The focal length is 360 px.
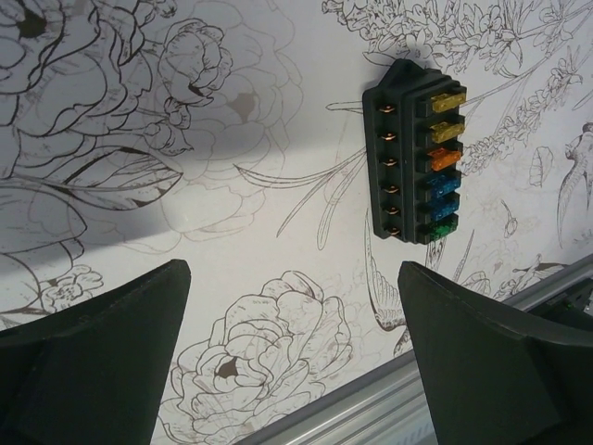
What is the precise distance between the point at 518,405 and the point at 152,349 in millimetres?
99

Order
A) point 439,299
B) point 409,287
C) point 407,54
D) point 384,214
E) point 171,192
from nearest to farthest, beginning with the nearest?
1. point 439,299
2. point 409,287
3. point 171,192
4. point 407,54
5. point 384,214

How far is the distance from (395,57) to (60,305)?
7.94 inches

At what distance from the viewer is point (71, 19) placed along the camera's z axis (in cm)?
12.0

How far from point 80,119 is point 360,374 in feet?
0.890

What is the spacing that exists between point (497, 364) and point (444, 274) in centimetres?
24.6

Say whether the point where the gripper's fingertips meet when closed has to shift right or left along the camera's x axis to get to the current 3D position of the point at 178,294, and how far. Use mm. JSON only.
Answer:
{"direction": "left", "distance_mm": 39}

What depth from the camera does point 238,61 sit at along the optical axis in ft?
0.501

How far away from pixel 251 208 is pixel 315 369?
0.147m

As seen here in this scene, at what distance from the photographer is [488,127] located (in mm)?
259

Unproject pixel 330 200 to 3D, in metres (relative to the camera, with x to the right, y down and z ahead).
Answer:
(0.019, -0.013, 0.209)

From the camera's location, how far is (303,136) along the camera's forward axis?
18.3 cm

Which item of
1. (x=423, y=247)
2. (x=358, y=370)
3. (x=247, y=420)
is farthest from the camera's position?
(x=358, y=370)

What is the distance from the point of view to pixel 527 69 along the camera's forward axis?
0.255 m

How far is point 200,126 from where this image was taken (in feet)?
0.509

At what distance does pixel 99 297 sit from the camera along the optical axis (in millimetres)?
102

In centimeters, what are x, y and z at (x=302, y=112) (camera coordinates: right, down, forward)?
(0.3, -5.5, 17.8)

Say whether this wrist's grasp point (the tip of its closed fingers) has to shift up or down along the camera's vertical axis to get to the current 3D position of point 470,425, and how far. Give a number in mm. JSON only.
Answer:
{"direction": "down", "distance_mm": 32}

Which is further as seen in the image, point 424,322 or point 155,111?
point 155,111

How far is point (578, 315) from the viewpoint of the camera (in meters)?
0.438

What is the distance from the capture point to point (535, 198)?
33.9 centimetres

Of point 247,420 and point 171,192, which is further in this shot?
point 247,420

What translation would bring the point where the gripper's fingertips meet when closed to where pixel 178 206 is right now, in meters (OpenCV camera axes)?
(-0.048, -0.026, 0.015)

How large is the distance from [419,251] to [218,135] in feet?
0.596

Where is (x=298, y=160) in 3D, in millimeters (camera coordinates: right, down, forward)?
(1, -33, 188)

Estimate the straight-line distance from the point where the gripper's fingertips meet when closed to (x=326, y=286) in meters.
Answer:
0.094

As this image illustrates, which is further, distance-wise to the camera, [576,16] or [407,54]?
[576,16]
